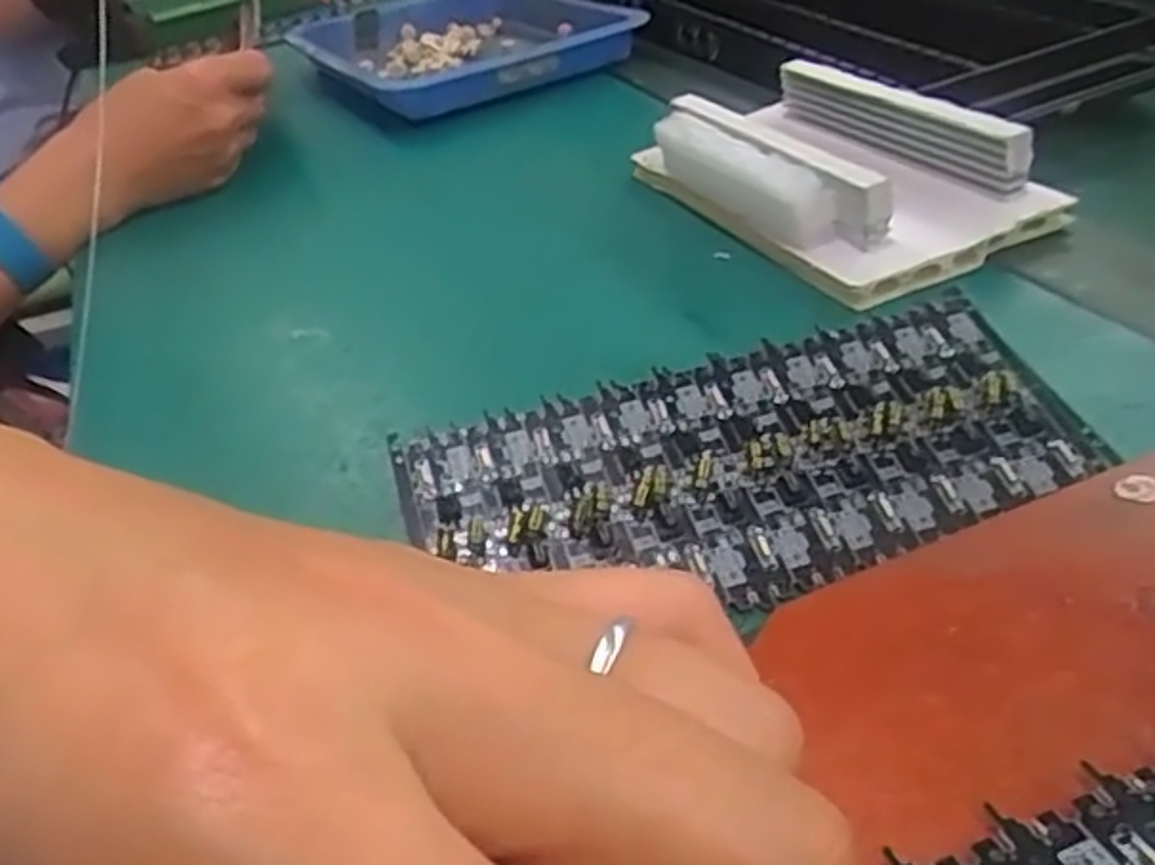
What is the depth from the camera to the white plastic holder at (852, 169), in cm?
41.3
